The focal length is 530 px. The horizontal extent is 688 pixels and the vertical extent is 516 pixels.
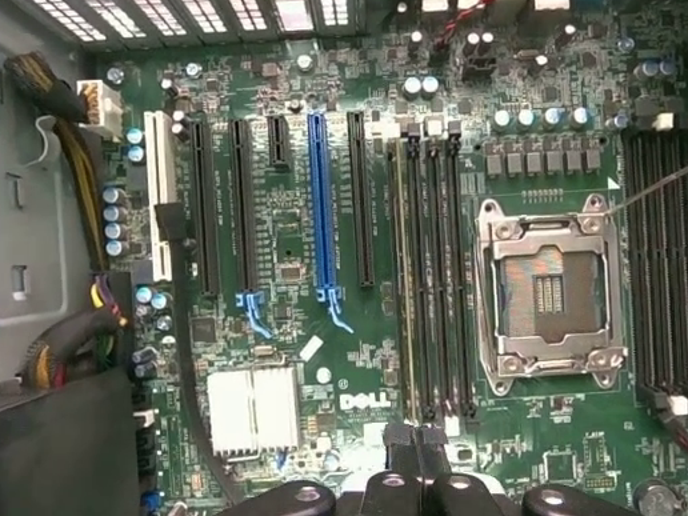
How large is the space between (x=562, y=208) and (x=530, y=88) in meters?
0.066

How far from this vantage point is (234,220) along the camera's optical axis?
11.06 inches

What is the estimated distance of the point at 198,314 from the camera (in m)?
0.284

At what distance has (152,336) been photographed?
0.284 m

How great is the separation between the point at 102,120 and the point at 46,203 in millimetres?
48

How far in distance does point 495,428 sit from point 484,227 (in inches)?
4.23

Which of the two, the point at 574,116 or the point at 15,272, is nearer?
the point at 15,272

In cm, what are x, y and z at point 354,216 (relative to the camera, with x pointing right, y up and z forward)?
(0.6, 2.2, 27.6)

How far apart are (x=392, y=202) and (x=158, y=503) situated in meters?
0.203

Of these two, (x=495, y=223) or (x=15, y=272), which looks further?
(x=495, y=223)

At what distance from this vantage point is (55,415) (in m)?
0.201

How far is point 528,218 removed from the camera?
27.0 cm

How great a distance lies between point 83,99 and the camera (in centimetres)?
24.4

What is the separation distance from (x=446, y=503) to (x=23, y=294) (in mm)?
205

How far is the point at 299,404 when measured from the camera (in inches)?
10.97

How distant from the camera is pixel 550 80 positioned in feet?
0.905

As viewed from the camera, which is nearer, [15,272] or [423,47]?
[15,272]

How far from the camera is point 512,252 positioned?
26.9 cm

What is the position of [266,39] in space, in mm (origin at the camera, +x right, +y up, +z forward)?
(-41, 116, 282)

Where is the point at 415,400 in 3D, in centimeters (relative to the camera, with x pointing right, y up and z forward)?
(3.8, -7.5, 27.2)

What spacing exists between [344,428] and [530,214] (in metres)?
0.151
